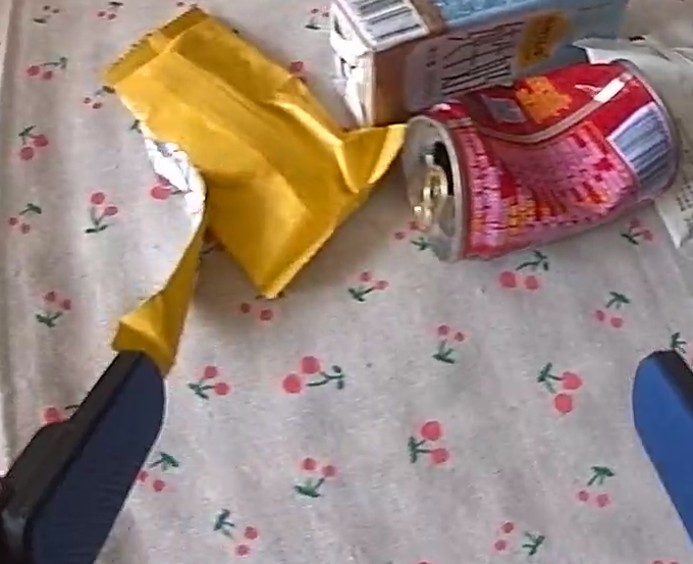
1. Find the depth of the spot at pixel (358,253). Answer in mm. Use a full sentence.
The camera is separated from the spot at pixel (358,253) by 209 mm.
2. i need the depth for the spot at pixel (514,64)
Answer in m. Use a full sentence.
From the lens, the spot at pixel (514,64) is about 0.221 m away.
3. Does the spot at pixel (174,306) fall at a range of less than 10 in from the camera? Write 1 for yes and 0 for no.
1
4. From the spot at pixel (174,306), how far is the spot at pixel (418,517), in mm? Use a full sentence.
distance from the spot at pixel (174,306) to the spot at pixel (418,517) is roughly 95 mm
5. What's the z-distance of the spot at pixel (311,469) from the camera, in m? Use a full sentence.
The spot at pixel (311,469) is at a depth of 0.181 m.
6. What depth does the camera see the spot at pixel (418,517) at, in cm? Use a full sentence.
Along the camera's viewing axis, the spot at pixel (418,517) is 17.5 cm out.
